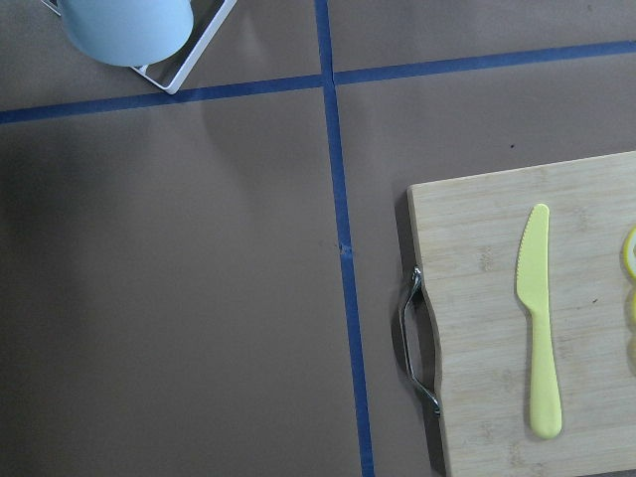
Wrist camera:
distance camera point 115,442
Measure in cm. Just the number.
37.1
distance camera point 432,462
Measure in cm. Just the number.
36.4
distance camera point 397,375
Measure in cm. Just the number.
36.4
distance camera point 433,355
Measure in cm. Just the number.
36.3
